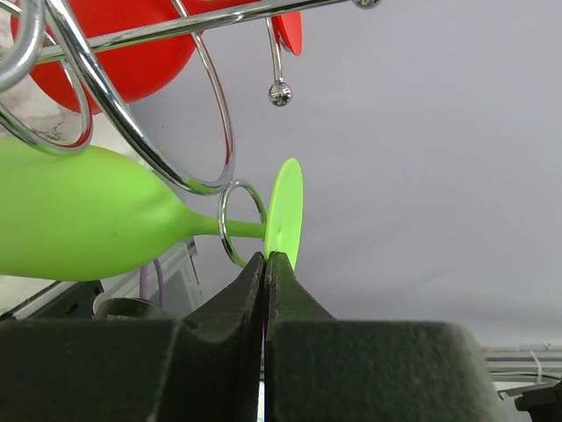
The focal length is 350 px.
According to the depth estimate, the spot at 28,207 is 6.0 inches from the camera.
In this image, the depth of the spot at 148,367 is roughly 1.2 inches.
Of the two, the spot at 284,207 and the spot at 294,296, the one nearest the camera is the spot at 294,296.
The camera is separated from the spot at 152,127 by 20.4 inches.
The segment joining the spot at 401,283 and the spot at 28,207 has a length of 19.2 inches.
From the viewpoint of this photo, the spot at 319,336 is 1.3 inches away.
